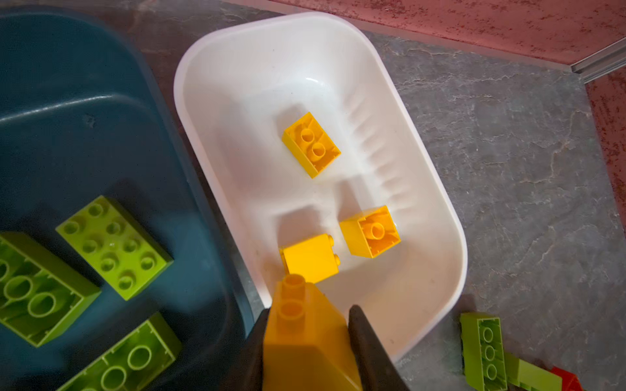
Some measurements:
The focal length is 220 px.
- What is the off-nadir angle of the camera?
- about 19 deg
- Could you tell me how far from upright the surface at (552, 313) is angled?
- about 90 deg
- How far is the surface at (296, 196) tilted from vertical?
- about 89 deg
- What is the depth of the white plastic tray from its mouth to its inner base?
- about 6.4 cm
